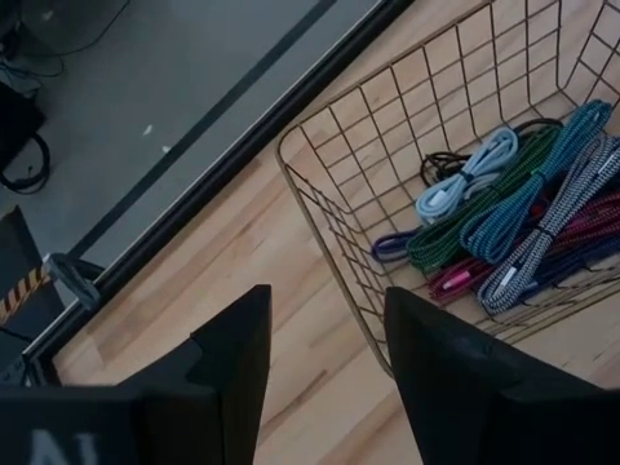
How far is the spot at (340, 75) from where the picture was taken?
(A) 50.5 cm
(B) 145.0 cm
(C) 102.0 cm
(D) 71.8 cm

A

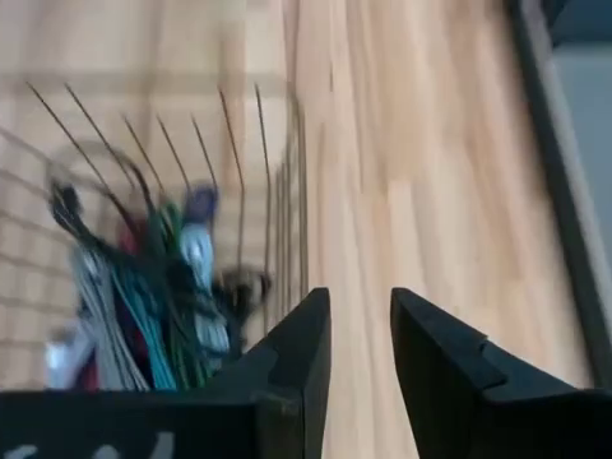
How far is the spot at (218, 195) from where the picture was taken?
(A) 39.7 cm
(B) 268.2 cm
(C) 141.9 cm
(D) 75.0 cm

A

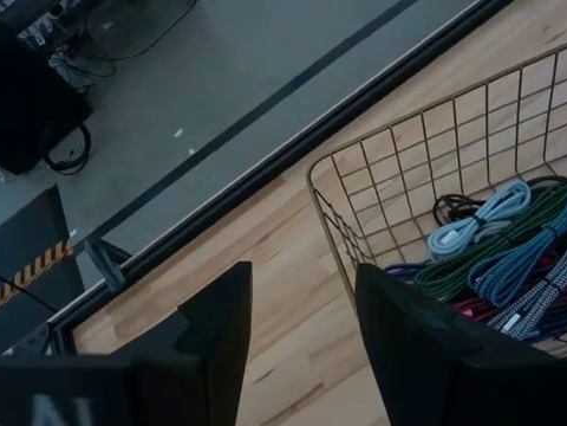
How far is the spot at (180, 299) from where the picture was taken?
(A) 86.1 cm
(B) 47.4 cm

B

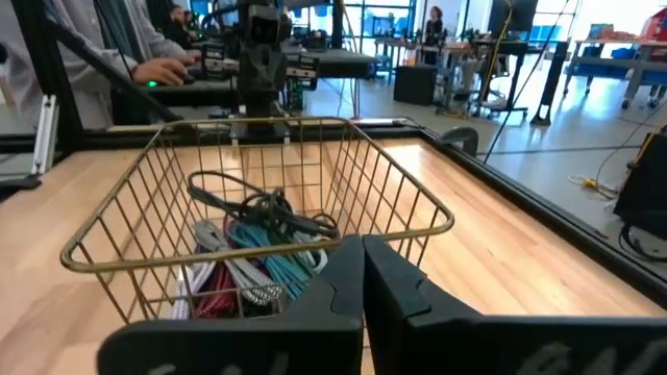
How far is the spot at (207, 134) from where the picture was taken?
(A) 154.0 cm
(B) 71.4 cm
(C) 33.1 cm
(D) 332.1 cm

B

